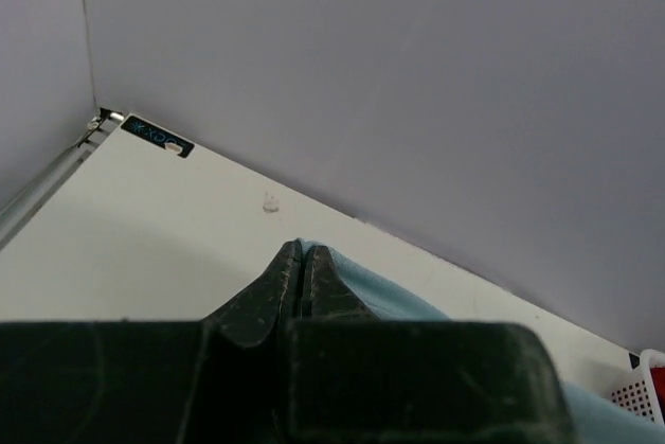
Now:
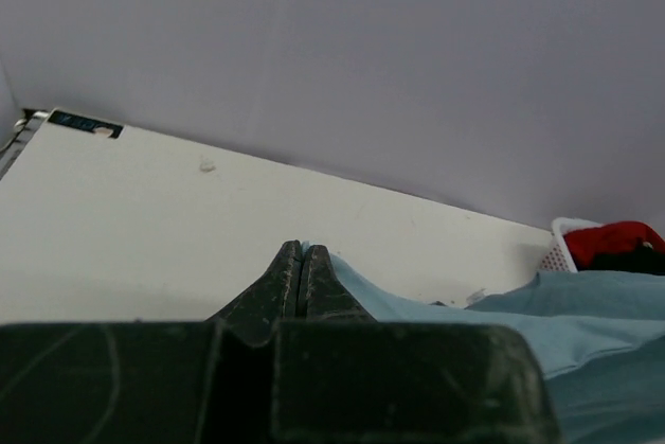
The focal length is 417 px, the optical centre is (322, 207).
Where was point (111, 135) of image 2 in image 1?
[180, 153]
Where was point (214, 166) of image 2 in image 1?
[278, 208]
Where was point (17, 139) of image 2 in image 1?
[88, 139]
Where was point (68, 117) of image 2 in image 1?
[142, 125]
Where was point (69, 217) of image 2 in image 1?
[120, 239]
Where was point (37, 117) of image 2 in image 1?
[112, 118]
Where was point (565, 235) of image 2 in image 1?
[653, 371]
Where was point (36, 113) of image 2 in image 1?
[112, 114]
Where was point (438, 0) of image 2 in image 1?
[579, 94]
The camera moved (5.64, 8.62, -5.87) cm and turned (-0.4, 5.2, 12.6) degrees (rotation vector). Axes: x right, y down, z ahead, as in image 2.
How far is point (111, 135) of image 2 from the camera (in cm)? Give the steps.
Same point in image 1: (180, 153)
Lens distortion: small
Corrected for the turn = (180, 153) rotated by (0.4, -5.2, -12.6) degrees = (127, 186)
Shift in y = 186 − 135 = 51 px
Pixels from centre = 186 − 207 = -21 px
Depth = (focal length × move down − pixels from centre × move ahead) / shift = (417 × 8.62 − (-21) × (-5.87)) / 51 = (3594.54 − 123.27) / 51 = 3471.27 / 51 = 68.1 cm
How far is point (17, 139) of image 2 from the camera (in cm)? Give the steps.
Same point in image 1: (88, 139)
Lens distortion: small
Corrected for the turn = (88, 139) rotated by (0.4, -5.2, -12.6) degrees = (25, 192)
Shift in y = 192 − 139 = 53 px
Pixels from centre = 192 − 207 = -15 px
Depth = (focal length × move down − pixels from centre × move ahead) / shift = (417 × 8.62 − (-15) × (-5.87)) / 53 = (3594.54 − 88.05) / 53 = 3506.49 / 53 = 66.2 cm
